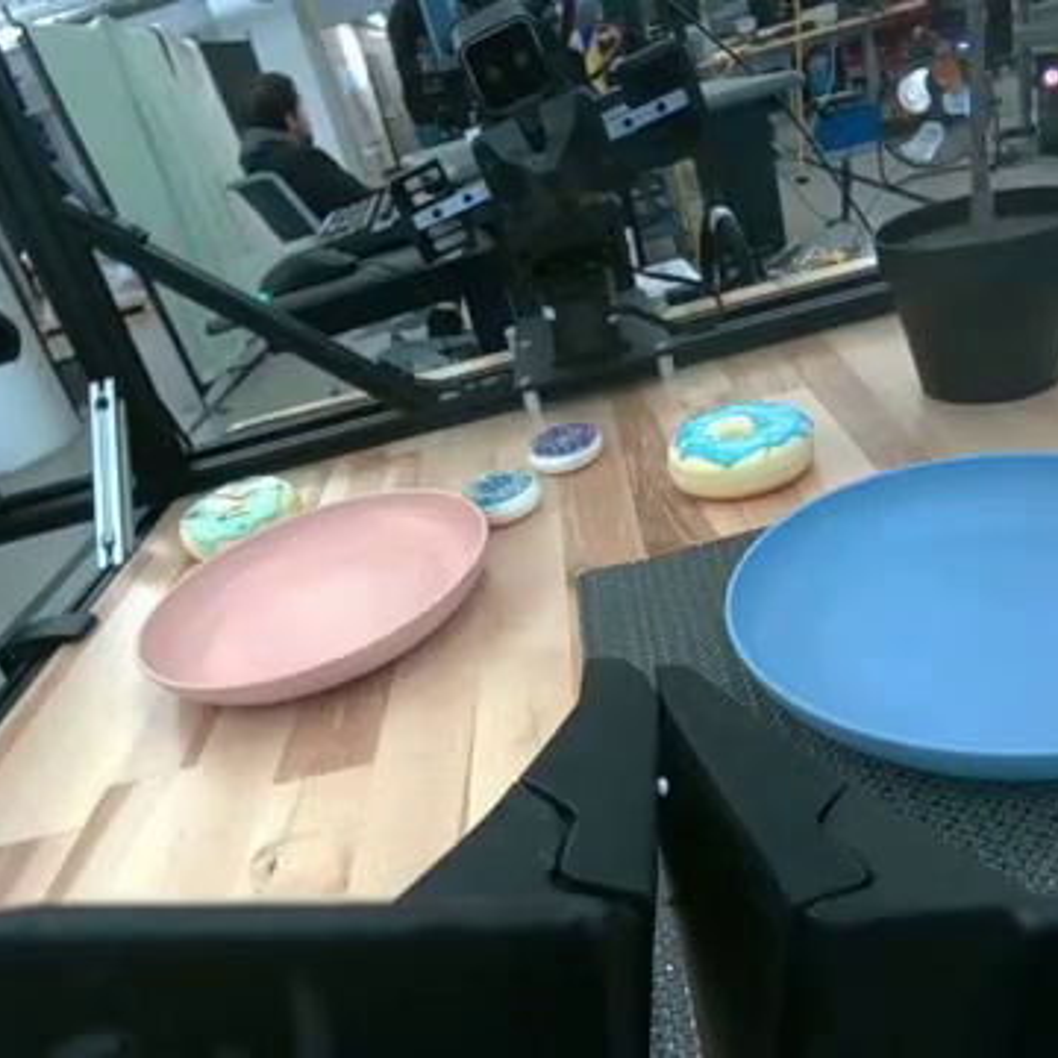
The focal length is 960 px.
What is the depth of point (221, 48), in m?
3.19
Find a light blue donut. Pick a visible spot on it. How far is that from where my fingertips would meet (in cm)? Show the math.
Where the fingertips would meet: pixel (656, 706), depth: about 10.9 cm
Light blue donut: pixel (780, 424), depth: about 52.9 cm
Forward = object depth - fingertip depth = 52.9 - 10.9 = 42.0 cm
Right of the fingertips: about 10.9 cm
Down from the fingertips: about -8.4 cm
Straight-line distance = sqrt(forward^2 + right^2 + down^2) = sqrt(42.0^2 + 10.9^2 + (-8.4)^2) = 44.2 cm
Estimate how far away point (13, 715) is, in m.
0.51
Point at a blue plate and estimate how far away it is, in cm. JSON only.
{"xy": [1015, 615], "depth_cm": 36.2}
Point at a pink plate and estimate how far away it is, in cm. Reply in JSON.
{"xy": [330, 592], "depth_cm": 53.9}
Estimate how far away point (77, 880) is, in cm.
37.6
